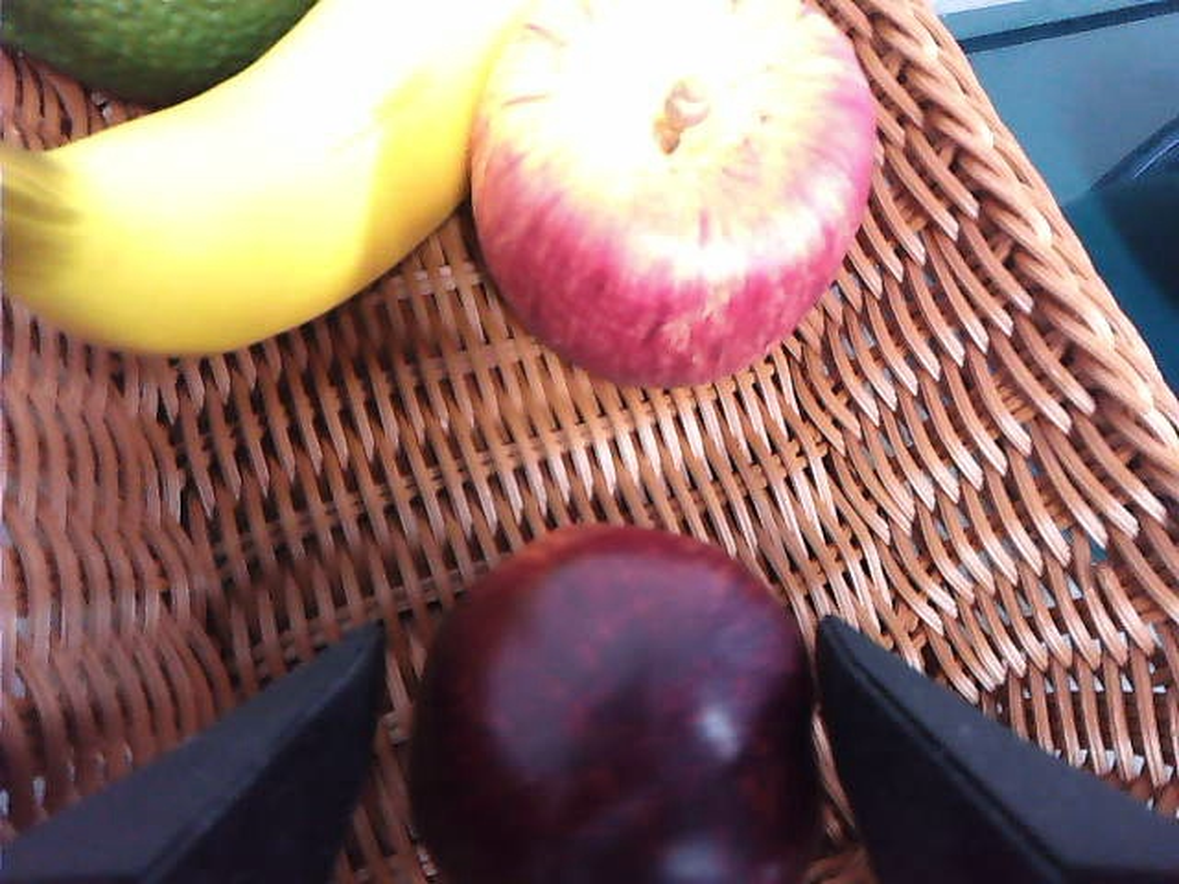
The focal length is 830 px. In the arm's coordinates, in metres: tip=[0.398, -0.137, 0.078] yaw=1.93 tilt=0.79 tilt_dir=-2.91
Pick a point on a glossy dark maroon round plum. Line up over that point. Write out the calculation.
Glossy dark maroon round plum: at (618, 708)
Spot straight below the gripper: (610, 644)
Gap right in the image ≈ -0.002 m
Gap up in the image ≈ -0.011 m
Image right, in the arm's axes = (cos(yaw), sin(yaw)) = (cos(1.93), sin(1.93)) = (-0.352, 0.936)
Image up, in the arm's axes = (-sin(yaw), cos(yaw)) = (-0.936, -0.352)
Move = gap right * image right + gap up * image up = -0.002 * (-0.352, 0.936) + (-0.011) * (-0.936, -0.352) = (0.011, 0.002) m
Goal = tip + move = (0.398, -0.137) + (0.011, 0.002) = (0.409, -0.135) m
Distance to move = sqrt(0.011^2 + 0.002^2) = 0.011 m
Lined up before the move (within 0.02 m)? 0.011 < 0.02, so yes
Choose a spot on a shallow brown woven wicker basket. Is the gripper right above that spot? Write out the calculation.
Shallow brown woven wicker basket: at (608, 479)
Spot straight below the gripper: (610, 644)
Gap right in the image ≈ 0.004 m
Gap up in the image ≈ 0.042 m
Image right, in the arm's axes = (cos(yaw), sin(yaw)) = (cos(1.93), sin(1.93)) = (-0.352, 0.936)
Image up, in the arm's axes = (-sin(yaw), cos(yaw)) = (-0.936, -0.352)
Move = gap right * image right + gap up * image up = 0.004 * (-0.352, 0.936) + 0.042 * (-0.936, -0.352) = (-0.041, -0.011) m
Goal = tip + move = (0.398, -0.137) + (-0.041, -0.011) = (0.357, -0.148) m
Distance to move = sqrt((-0.041)^2 + (-0.011)^2) = 0.042 m
Lined up (within 0.02 m)? 0.042 >= 0.02, so no
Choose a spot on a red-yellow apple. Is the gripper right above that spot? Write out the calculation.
Red-yellow apple: at (673, 175)
Spot straight below the gripper: (610, 644)
Gap right in the image ≈ 0.007 m
Gap up in the image ≈ 0.066 m
Image right, in the arm's axes = (cos(yaw), sin(yaw)) = (cos(1.93), sin(1.93)) = (-0.352, 0.936)
Image up, in the arm's axes = (-sin(yaw), cos(yaw)) = (-0.936, -0.352)
Move = gap right * image right + gap up * image up = 0.007 * (-0.352, 0.936) + 0.066 * (-0.936, -0.352) = (-0.064, -0.017) m
Goal = tip + move = (0.398, -0.137) + (-0.064, -0.017) = (0.334, -0.154) m
Distance to move = sqrt((-0.064)^2 + (-0.017)^2) = 0.066 m
Lined up (within 0.02 m)? 0.066 >= 0.02, so no
